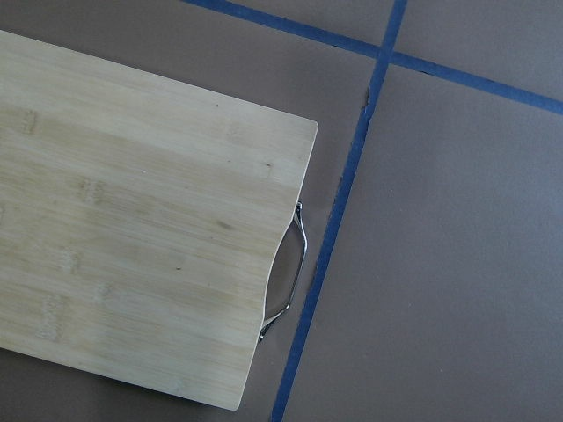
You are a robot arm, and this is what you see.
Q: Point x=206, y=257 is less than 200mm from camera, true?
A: no
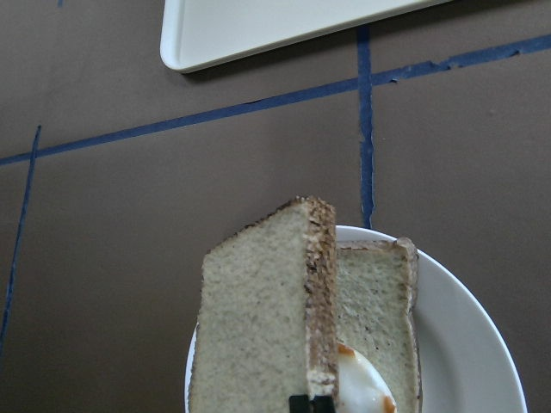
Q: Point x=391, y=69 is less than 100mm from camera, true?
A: no
